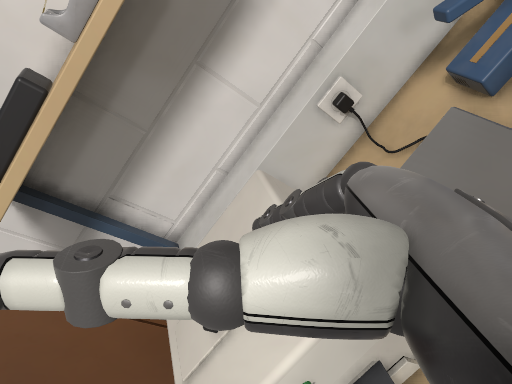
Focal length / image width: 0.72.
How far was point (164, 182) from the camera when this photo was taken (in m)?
0.977

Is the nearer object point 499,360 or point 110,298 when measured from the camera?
point 499,360

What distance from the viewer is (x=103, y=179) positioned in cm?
92.3

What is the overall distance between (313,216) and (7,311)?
1220 mm

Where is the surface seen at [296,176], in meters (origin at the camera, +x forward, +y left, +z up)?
(0.963, -0.104, 0.040)

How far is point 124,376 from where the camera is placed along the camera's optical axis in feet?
4.324

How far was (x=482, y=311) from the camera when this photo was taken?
0.178 feet

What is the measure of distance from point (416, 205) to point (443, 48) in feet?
3.098

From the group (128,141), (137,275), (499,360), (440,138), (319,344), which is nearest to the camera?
(499,360)

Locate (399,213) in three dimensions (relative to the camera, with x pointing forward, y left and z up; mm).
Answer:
(81, -31, -5)

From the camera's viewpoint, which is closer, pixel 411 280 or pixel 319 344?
pixel 411 280

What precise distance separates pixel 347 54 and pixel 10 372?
1325 millimetres

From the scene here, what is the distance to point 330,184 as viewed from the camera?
12.6 cm

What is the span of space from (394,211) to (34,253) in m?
0.080

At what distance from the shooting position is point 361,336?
0.073 meters

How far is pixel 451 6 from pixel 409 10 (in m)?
0.210

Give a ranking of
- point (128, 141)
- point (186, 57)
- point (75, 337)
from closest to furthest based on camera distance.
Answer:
point (186, 57)
point (128, 141)
point (75, 337)

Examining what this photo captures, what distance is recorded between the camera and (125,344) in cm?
123.5

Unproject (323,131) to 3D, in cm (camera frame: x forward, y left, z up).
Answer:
(91.5, -16.5, 14.8)

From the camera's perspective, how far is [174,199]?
101.3 cm

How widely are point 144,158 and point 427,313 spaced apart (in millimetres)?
922

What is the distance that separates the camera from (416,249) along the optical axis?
0.231 ft
